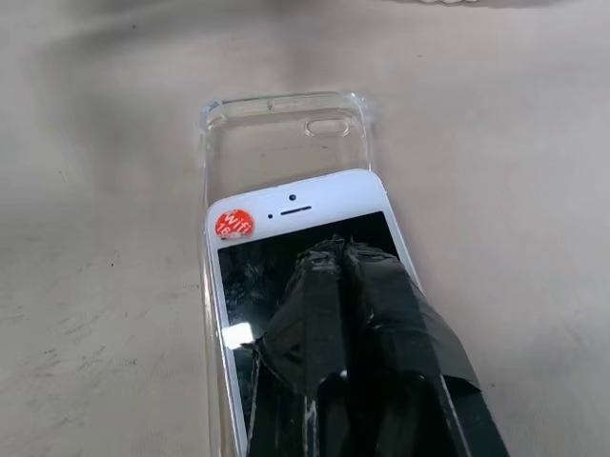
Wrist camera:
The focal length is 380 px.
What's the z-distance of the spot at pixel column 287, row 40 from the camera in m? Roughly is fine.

0.14m

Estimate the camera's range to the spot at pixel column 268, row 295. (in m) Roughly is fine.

0.11m

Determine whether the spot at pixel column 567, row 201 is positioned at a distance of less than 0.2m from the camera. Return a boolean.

True

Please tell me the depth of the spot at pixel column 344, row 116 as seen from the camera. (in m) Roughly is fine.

0.13m

